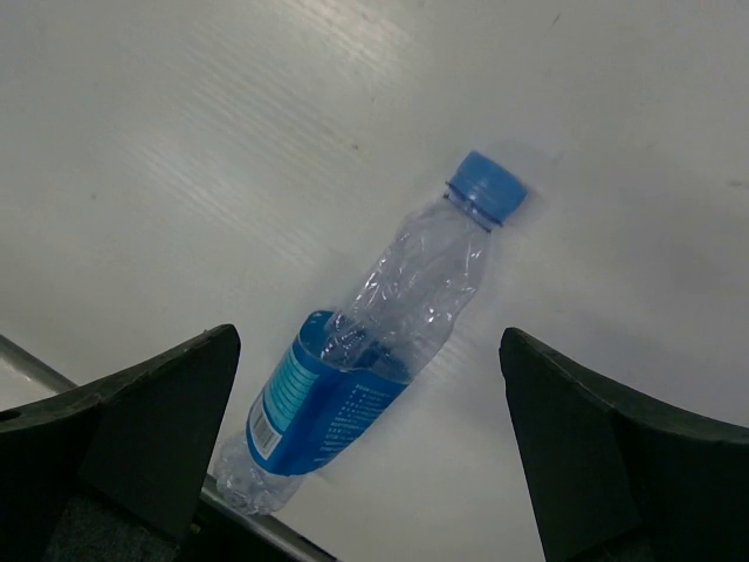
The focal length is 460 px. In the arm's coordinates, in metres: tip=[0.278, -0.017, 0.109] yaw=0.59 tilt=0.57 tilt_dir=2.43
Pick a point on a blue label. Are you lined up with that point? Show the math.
Blue label: at (313, 406)
Going straight down, the gripper lands at: (405, 257)
Error right in the image ~ -0.034 m
Error up in the image ~ -0.058 m
Image right, in the arm's axes = (cos(yaw), sin(yaw)) = (cos(0.59), sin(0.59)) = (0.831, 0.556)
Image up, in the arm's axes = (-sin(yaw), cos(yaw)) = (-0.556, 0.831)
Move = error right * image right + error up * image up = -0.034 * (0.831, 0.556) + (-0.058) * (-0.556, 0.831) = (0.004, -0.067) m
Goal = tip + move = (0.278, -0.017) + (0.004, -0.067) = (0.282, -0.084) m
Length of the move = sqrt(0.004**2 + (-0.067)**2) = 0.067 m
Lined up (within 0.02 m)? 0.067 >= 0.02, so no
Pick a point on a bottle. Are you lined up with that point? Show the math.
Bottle: at (355, 356)
Going straight down, the gripper lands at: (405, 257)
Error right in the image ~ -0.019 m
Error up in the image ~ -0.041 m
Image right, in the arm's axes = (cos(yaw), sin(yaw)) = (cos(0.59), sin(0.59)) = (0.831, 0.556)
Image up, in the arm's axes = (-sin(yaw), cos(yaw)) = (-0.556, 0.831)
Move = error right * image right + error up * image up = -0.019 * (0.831, 0.556) + (-0.041) * (-0.556, 0.831) = (0.007, -0.045) m
Goal = tip + move = (0.278, -0.017) + (0.007, -0.045) = (0.285, -0.062) m
Length of the move = sqrt(0.007**2 + (-0.045)**2) = 0.046 m
Lined up (within 0.02 m)? 0.046 >= 0.02, so no
